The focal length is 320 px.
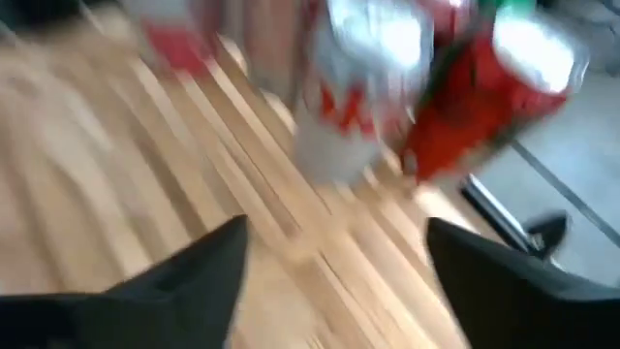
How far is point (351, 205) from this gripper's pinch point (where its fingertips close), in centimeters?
13.7

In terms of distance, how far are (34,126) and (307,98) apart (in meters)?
0.21

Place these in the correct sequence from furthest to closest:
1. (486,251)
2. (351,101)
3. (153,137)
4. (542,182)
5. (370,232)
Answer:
(542,182), (370,232), (153,137), (351,101), (486,251)

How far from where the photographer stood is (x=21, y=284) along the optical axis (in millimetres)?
183

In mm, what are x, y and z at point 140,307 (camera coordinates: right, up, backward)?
(-28, -21, -49)

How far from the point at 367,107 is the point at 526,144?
2.00 meters

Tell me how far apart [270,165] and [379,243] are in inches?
8.99

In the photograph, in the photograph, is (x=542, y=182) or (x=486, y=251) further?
(x=542, y=182)

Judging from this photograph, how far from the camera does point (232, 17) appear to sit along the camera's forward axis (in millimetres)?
249

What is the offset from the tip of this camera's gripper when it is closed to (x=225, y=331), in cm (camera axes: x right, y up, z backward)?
(-3.6, -2.4, 2.4)

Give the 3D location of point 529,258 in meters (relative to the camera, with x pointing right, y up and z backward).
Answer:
(0.051, -0.020, -0.075)

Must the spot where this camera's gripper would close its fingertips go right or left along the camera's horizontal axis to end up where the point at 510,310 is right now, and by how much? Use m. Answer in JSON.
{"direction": "right", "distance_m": 0.032}

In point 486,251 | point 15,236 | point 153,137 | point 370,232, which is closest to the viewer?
point 486,251

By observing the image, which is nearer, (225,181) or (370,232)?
(225,181)

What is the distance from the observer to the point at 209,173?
0.777ft

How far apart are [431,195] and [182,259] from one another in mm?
443

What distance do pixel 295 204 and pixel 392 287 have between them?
0.22m

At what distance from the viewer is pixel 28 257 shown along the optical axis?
7.46 inches

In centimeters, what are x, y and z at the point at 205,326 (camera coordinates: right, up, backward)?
(-2.6, -3.5, -7.2)

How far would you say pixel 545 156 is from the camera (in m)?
1.76

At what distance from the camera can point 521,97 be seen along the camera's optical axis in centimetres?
16.6

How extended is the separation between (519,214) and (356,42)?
5.633 ft

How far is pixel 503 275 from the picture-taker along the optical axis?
0.230 feet

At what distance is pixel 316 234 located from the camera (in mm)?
230

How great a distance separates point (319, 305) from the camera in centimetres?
36.6

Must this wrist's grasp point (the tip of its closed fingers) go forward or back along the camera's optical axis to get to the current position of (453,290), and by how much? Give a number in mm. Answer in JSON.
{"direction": "back", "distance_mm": 19}

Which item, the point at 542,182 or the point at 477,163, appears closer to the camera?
the point at 477,163
